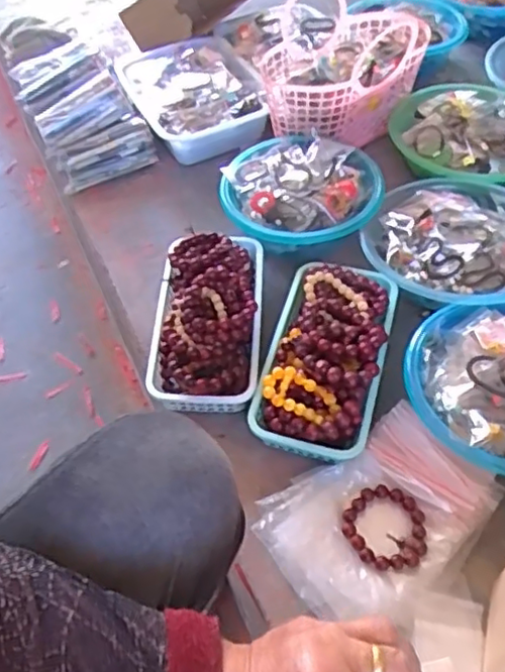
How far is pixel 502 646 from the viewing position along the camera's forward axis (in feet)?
2.02

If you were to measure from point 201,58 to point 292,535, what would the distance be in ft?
2.75

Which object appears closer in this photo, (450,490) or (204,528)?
(204,528)

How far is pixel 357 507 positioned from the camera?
694 mm

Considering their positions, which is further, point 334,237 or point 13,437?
point 13,437

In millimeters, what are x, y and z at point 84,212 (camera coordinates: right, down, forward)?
(-280, -206, 1058)

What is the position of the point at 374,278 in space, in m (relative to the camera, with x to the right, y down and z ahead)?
(0.153, -0.073, 0.832)

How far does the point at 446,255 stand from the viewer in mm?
816

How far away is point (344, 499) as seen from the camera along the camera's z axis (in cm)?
69.6

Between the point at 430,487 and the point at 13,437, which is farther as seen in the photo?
the point at 13,437

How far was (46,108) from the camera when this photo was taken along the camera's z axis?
3.624 ft

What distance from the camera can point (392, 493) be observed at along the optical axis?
696mm

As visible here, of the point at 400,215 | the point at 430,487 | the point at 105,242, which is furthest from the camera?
the point at 105,242

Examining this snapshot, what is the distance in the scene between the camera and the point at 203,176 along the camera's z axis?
1081 millimetres

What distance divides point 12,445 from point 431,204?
28.41 inches

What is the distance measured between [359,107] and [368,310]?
14.57 inches

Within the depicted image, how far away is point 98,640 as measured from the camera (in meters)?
0.35

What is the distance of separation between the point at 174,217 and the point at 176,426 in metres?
0.62

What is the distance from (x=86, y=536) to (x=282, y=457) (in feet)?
1.14

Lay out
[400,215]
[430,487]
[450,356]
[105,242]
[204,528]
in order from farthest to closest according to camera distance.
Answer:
1. [105,242]
2. [400,215]
3. [450,356]
4. [430,487]
5. [204,528]

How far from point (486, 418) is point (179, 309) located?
359 mm

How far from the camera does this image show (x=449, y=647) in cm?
62.1

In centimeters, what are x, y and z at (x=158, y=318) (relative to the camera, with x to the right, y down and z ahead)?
(-11.9, -2.3, 80.9)
